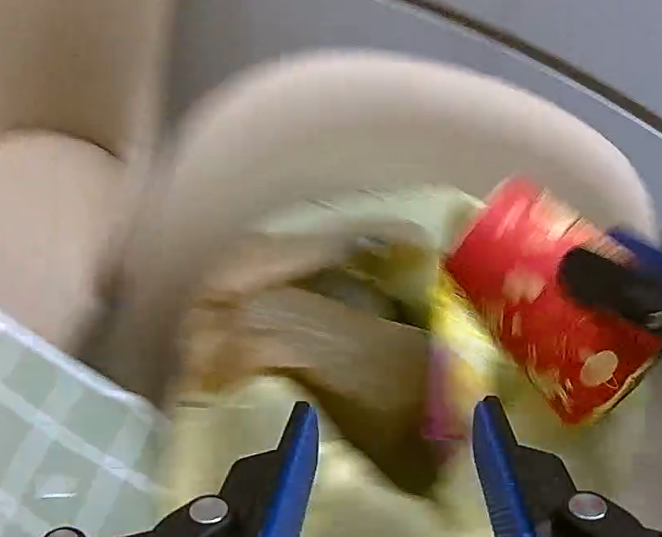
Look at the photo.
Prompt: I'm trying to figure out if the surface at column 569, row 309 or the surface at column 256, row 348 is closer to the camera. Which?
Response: The surface at column 569, row 309 is in front.

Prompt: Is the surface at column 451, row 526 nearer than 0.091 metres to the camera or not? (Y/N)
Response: N.

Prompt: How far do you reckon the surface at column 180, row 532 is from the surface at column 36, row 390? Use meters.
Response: roughly 0.213 metres

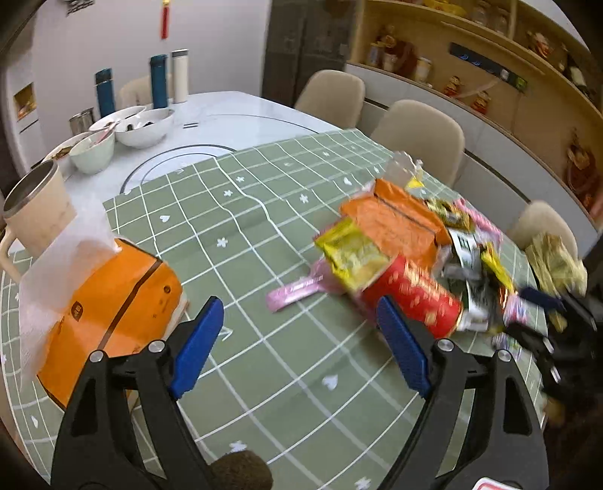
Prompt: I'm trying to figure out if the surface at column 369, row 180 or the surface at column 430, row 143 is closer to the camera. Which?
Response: The surface at column 369, row 180 is in front.

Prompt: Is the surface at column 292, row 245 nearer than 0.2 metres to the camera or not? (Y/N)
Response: N.

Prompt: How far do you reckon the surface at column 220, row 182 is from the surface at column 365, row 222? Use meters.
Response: roughly 0.225 metres

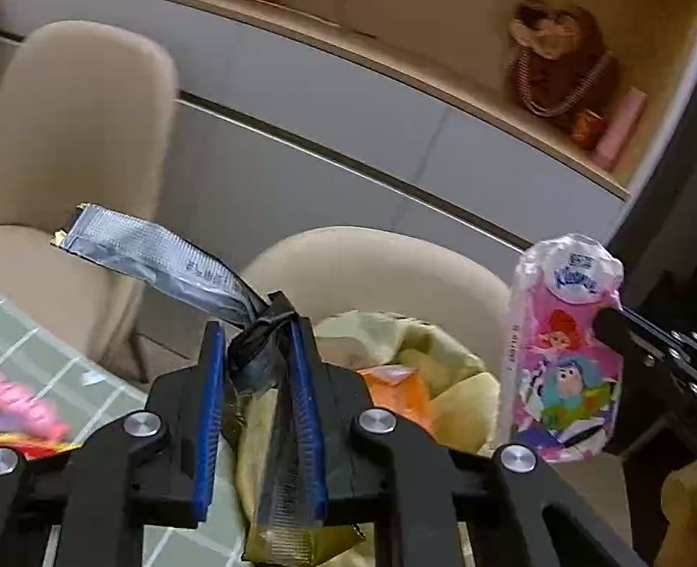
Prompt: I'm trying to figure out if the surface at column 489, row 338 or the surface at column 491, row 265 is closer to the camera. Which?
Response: The surface at column 489, row 338 is in front.

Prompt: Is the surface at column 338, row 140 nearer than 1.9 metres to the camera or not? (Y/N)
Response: Y.

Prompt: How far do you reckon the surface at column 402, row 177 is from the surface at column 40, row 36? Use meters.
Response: roughly 0.763 metres

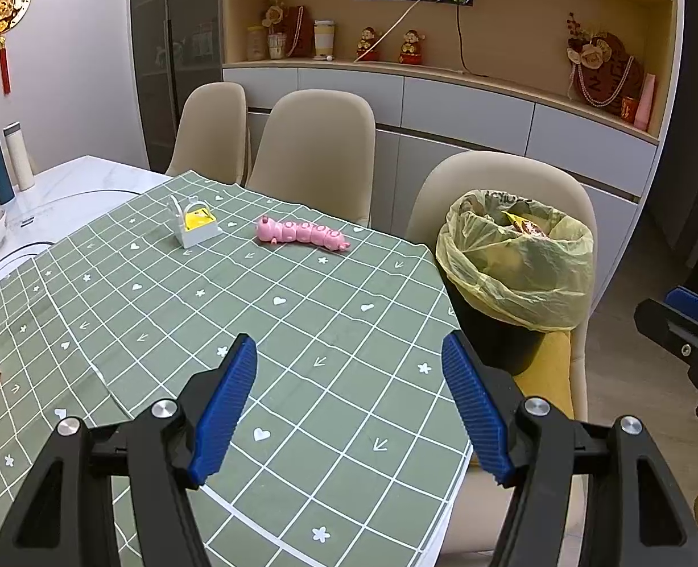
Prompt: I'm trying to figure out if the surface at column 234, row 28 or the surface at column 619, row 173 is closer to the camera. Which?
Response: The surface at column 619, row 173 is in front.

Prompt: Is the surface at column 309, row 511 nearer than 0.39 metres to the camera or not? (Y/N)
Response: Y.

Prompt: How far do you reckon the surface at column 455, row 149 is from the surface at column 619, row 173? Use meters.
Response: roughly 0.540 metres

